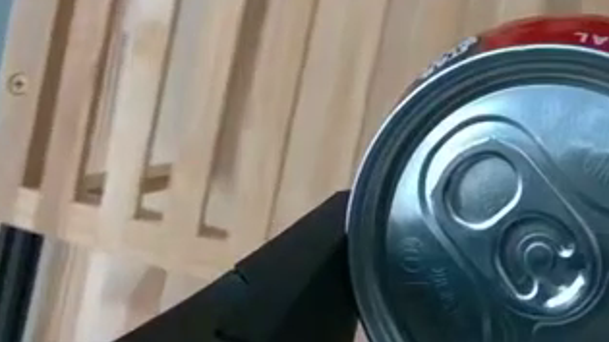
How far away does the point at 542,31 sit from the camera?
81 millimetres

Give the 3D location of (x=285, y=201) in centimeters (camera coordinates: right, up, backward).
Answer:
(-0.6, -1.1, -24.5)

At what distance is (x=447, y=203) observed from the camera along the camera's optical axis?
0.290 ft

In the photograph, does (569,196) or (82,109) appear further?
(82,109)

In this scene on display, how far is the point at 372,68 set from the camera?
0.23 m

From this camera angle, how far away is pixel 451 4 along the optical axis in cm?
21.6

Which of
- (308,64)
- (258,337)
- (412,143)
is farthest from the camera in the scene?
(308,64)

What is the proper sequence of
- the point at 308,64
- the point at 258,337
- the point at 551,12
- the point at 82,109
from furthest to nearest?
the point at 82,109 → the point at 308,64 → the point at 551,12 → the point at 258,337

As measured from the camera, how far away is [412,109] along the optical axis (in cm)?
8.9

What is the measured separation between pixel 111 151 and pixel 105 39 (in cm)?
4.5

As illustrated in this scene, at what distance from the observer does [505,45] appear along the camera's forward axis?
0.269 ft

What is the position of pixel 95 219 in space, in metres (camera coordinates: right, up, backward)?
(-0.081, -0.018, -0.275)

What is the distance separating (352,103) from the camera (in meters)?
0.23

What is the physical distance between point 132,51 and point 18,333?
0.991 ft

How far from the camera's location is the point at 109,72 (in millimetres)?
267

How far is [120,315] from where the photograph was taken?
466 millimetres

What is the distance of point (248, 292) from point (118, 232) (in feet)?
0.67

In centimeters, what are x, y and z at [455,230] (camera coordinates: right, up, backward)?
(2.2, -0.9, -8.8)

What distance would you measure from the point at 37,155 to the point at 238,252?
0.10 metres

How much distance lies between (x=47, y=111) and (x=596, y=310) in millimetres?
247

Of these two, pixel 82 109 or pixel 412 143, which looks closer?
pixel 412 143

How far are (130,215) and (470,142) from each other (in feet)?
0.67

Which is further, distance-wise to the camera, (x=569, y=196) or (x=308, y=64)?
(x=308, y=64)
